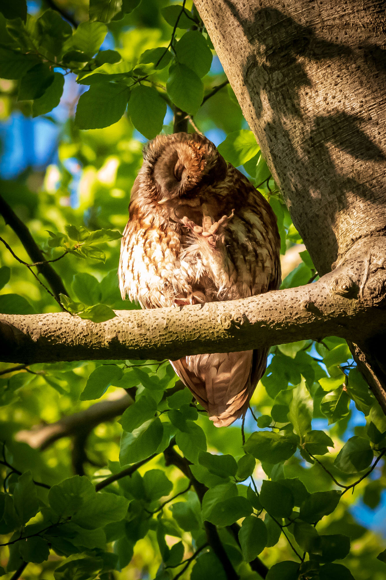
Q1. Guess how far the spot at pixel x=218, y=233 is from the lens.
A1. 0.773 m

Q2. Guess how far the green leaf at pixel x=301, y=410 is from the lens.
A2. 0.694 m

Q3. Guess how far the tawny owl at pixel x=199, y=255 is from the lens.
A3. 0.791 m

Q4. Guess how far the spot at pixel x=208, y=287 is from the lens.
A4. 0.823 m

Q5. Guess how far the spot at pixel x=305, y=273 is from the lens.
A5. 0.863 m

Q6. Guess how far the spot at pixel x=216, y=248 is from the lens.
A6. 0.771 m

